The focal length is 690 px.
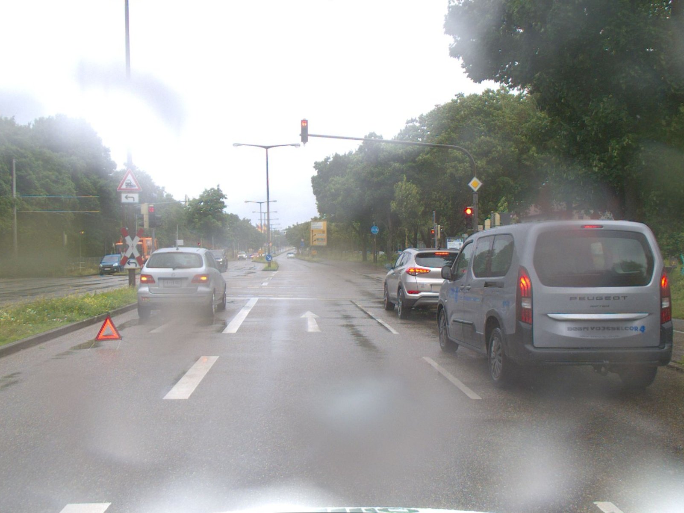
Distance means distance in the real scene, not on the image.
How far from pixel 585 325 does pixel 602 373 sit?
19.6 inches

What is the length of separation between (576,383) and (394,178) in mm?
55214

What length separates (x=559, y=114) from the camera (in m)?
19.0

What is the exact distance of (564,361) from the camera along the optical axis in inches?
285

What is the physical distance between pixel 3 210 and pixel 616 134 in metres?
65.2

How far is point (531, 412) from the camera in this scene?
713 cm

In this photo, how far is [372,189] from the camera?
2480 inches

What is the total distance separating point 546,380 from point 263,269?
5131cm

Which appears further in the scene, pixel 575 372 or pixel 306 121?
pixel 306 121

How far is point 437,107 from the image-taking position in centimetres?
6251

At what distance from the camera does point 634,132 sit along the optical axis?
668 inches

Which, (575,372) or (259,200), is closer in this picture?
(575,372)

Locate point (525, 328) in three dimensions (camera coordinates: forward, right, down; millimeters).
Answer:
(7264, 1921, 714)

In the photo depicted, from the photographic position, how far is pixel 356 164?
67.0 meters

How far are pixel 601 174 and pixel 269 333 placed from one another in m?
9.81

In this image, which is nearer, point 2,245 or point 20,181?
point 2,245

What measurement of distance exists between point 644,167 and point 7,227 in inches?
2578

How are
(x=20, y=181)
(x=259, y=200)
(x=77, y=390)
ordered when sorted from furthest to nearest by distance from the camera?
(x=20, y=181), (x=259, y=200), (x=77, y=390)

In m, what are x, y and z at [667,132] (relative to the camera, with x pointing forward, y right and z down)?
(16.37, 7.64, -2.77)

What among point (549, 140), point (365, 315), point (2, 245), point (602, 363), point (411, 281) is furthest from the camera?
point (2, 245)

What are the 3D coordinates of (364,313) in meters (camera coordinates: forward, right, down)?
(17.42, 0.57, 1.36)

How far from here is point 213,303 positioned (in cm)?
1609

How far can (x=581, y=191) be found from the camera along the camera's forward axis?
19.8m
